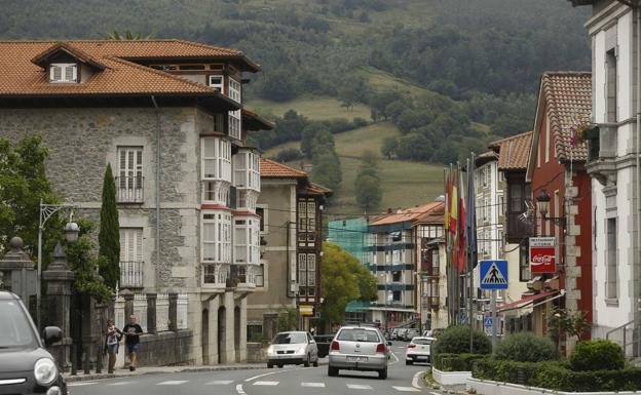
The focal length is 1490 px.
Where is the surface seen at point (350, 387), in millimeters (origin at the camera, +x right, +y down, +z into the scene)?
(697, 4371, 34281)

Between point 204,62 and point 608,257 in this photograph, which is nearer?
point 608,257

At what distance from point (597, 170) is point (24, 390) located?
2074cm

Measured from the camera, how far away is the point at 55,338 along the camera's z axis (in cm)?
1753

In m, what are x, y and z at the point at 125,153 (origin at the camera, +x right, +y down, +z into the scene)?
(-8.38, -1.90, 64.19)

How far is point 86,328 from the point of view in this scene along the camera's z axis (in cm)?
4475

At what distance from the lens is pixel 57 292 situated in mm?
42031

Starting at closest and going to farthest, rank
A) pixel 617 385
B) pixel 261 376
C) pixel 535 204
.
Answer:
pixel 617 385 < pixel 261 376 < pixel 535 204

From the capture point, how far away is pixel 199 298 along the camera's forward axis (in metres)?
65.2

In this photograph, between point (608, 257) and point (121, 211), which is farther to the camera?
point (121, 211)

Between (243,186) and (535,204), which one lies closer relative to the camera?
(535,204)

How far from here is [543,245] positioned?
44.3m

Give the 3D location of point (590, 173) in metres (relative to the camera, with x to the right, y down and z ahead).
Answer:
(6.30, -0.55, 34.81)

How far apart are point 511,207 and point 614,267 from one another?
3759 cm

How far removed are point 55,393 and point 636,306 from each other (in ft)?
63.6

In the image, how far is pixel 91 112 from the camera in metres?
64.0

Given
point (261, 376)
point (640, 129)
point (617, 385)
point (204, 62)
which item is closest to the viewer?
point (617, 385)

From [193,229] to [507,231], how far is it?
632 inches

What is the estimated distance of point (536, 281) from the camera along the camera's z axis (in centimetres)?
5406

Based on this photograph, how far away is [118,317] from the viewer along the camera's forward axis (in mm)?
52969

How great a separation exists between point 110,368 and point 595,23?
17.8 meters

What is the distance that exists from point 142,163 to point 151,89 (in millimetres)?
3536

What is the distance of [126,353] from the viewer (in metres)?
49.6
